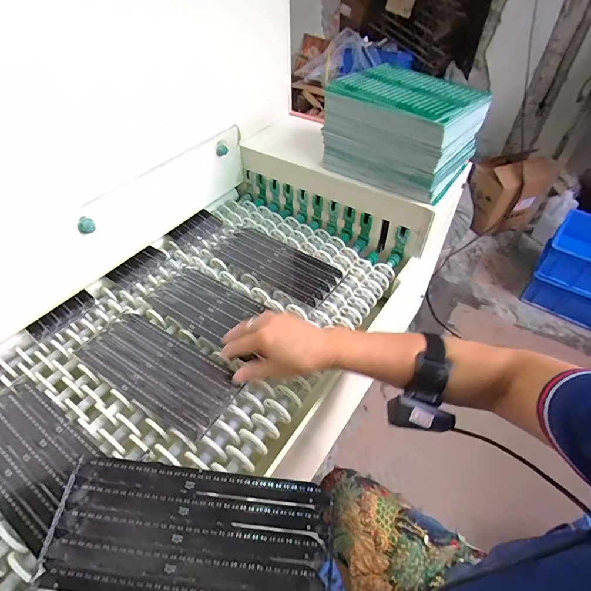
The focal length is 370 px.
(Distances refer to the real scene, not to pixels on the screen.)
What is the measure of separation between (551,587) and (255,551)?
0.206 m

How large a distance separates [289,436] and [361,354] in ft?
0.474

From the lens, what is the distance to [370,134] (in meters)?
0.573

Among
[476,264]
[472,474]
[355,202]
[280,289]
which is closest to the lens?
[280,289]

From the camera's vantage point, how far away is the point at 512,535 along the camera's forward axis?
1.142m

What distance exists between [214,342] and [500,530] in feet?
3.911

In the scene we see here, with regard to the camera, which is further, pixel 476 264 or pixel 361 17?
pixel 361 17

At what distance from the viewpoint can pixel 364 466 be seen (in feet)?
4.343

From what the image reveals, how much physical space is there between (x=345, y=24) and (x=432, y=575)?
2.762m

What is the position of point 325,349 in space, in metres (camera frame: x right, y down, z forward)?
(0.034, 0.062, 0.415)

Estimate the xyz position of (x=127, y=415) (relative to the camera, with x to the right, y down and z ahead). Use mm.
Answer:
(-213, 151, 464)

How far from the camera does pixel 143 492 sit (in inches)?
12.63

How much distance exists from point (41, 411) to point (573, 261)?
5.906 ft

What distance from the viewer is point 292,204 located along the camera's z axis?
0.760m

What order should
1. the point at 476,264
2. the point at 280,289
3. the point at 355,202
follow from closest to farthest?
the point at 280,289, the point at 355,202, the point at 476,264

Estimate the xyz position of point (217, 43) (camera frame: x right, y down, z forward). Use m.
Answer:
(-0.153, -0.492, 0.716)

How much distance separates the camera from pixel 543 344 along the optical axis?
1.654m

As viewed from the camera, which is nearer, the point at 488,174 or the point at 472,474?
the point at 472,474

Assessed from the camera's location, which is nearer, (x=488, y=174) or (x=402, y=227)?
(x=402, y=227)

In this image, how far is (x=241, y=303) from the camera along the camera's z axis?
0.572m

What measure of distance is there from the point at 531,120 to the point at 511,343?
3.549ft

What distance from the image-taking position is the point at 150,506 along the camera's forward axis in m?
0.315

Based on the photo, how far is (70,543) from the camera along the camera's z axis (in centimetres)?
30.1
